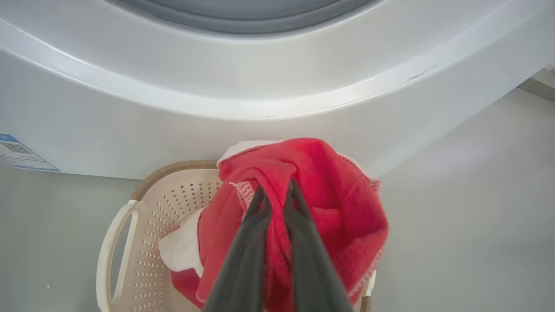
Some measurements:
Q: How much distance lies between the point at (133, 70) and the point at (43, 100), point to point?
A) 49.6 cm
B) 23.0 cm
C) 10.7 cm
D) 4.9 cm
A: C
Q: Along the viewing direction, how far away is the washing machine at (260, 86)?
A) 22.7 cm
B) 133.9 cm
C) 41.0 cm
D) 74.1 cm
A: A
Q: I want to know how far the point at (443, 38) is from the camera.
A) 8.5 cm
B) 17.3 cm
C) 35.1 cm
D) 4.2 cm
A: B
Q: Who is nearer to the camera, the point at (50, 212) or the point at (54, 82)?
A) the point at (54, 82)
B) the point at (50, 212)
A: A
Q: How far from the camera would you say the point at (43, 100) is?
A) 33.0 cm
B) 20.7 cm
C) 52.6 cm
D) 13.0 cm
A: B
